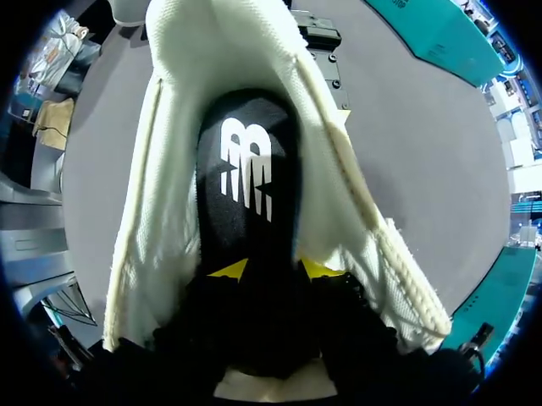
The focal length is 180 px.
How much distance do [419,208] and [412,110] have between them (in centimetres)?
10.7

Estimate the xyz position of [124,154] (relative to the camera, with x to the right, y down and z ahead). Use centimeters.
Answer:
(-16.0, -4.3, 13.7)

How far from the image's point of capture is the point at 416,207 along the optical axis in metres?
0.133

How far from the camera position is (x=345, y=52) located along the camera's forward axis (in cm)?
14.2

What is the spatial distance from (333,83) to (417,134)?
12.4cm

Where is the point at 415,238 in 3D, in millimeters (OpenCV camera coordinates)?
(136, 42, 131)

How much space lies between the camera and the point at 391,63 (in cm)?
14.2

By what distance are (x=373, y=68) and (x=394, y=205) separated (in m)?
0.152

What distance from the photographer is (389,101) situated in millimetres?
139

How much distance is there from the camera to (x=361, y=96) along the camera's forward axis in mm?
139

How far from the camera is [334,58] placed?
87mm

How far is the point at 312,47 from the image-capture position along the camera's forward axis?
0.088 m

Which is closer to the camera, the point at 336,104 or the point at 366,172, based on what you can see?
the point at 336,104

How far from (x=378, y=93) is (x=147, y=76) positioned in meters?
0.265

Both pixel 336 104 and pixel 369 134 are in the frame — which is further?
pixel 369 134

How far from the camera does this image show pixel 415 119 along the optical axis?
0.138m

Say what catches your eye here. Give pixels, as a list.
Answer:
- black insole (246, 169)
